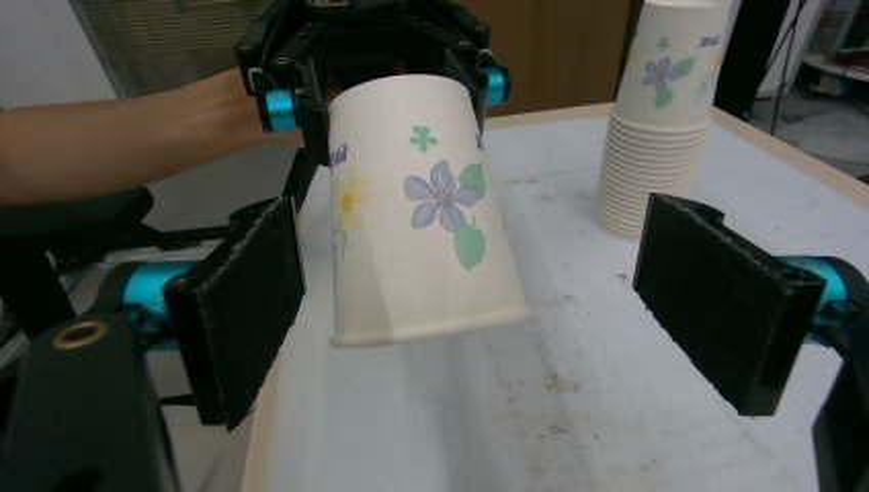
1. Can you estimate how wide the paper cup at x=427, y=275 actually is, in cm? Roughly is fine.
6cm
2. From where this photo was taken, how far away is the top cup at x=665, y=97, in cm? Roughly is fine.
32cm
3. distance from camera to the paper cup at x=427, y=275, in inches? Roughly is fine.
5in
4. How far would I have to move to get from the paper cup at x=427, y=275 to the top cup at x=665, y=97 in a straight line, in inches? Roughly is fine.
11in
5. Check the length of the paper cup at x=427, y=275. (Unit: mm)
82mm
